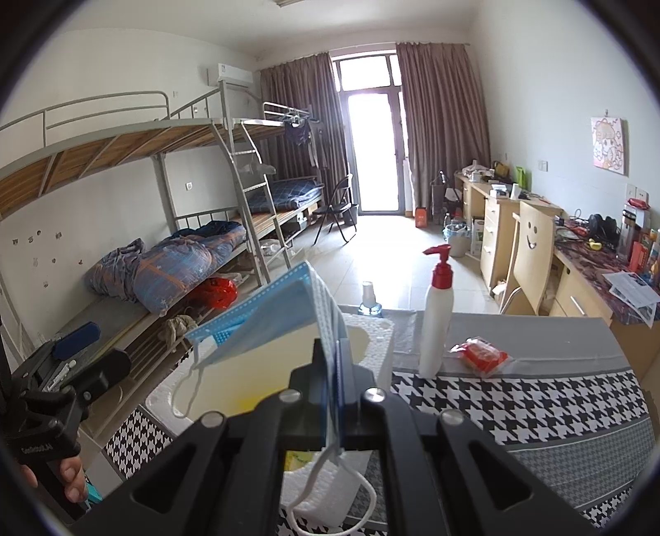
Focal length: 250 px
Prompt: Please verify whether the lens is less than 2 ft from the spot at pixel column 131, row 298. True or false?
Response: False

Prompt: Depth ordering question: the spot at pixel column 194, row 161 in front of the spot at pixel column 211, row 269 relative to the camera? True or false?
Response: False

Prompt: distance from the spot at pixel column 256, row 282 to the spot at pixel column 194, row 161?
Response: About 5.4 ft

Prompt: How far away does the spot at pixel column 147, row 287 sit from the point where this was shot?
Response: About 3.5 ft

Prompt: Is it the case that the spot at pixel column 133, row 389 lies farther from the camera than the spot at pixel column 256, row 282? True or false?
Response: False

Prompt: Need depth of the spot at pixel column 378, row 250 from the camera.
Response: About 8.7 ft

